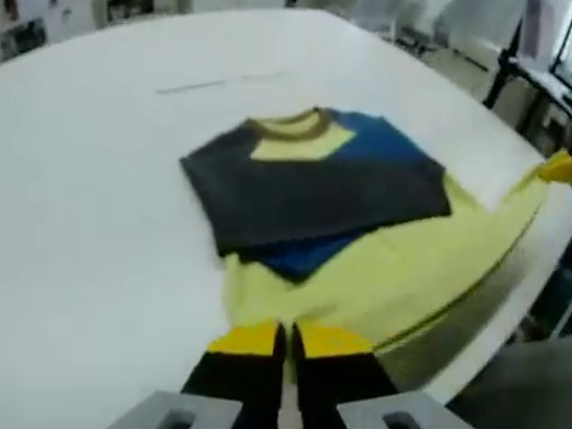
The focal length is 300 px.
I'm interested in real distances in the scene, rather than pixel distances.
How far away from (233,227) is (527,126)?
199.5cm

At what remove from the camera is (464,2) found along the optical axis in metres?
3.13

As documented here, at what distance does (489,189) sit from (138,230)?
19.04 inches

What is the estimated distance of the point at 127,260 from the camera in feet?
0.84

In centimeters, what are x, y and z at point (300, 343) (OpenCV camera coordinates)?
(0.5, 4.7, 10.2)

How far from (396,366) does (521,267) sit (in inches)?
9.19

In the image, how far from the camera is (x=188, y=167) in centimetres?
33.7

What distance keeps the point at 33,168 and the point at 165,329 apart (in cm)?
31.8

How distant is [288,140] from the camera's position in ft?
1.29

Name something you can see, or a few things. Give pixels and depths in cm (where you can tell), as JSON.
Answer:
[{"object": "yellow garment", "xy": [400, 274]}, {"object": "white table", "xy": [34, 246], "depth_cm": 24.1}]

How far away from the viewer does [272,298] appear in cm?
25.2

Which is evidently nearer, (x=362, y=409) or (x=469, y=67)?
(x=362, y=409)

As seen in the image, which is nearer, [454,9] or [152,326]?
[152,326]

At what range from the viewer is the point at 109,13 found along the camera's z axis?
3106 mm

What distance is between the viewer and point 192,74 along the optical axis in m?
0.51

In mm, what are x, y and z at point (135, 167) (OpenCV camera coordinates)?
(-187, -56, 336)

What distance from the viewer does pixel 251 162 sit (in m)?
0.35

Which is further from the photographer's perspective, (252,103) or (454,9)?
(454,9)
